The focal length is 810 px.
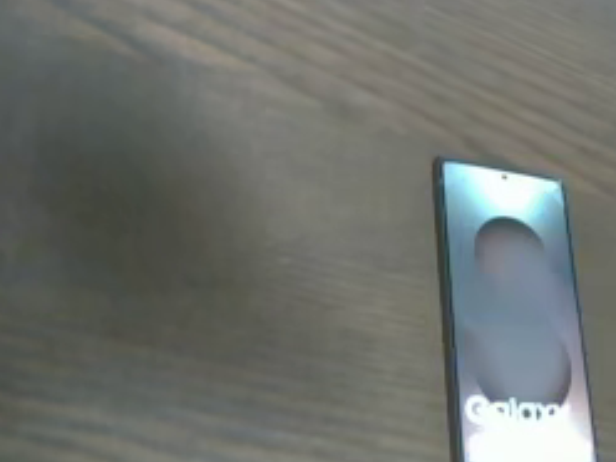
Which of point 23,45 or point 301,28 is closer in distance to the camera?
point 23,45

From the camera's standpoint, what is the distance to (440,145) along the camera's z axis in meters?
0.418

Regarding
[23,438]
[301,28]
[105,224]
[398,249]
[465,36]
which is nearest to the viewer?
[23,438]

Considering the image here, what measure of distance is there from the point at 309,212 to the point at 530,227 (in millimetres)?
121

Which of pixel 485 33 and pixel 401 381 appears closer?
pixel 401 381

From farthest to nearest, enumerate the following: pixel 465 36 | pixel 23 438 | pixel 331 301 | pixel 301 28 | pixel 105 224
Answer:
1. pixel 465 36
2. pixel 301 28
3. pixel 331 301
4. pixel 105 224
5. pixel 23 438

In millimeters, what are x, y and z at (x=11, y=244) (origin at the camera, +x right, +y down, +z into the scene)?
(-110, 6, 323)

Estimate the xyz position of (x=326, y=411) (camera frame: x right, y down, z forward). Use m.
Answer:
(0.009, 0.076, 0.340)

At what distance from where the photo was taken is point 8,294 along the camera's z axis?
0.315 metres

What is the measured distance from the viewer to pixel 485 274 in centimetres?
39.1

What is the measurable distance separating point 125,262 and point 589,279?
9.49 inches

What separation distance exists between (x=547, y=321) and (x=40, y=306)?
9.16 inches

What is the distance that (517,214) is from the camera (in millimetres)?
412

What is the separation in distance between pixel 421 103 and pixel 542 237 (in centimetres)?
9.5

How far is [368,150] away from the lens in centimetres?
40.1

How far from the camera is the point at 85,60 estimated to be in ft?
1.194

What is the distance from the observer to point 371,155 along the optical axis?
400 millimetres

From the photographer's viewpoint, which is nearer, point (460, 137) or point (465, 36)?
point (460, 137)

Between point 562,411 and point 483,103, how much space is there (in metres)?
0.173

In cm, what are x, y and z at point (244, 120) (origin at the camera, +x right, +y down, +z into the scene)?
(-2.7, -5.0, 38.1)

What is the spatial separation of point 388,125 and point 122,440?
0.654 ft

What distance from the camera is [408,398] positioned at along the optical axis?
35.6 cm

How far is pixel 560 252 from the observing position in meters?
0.413
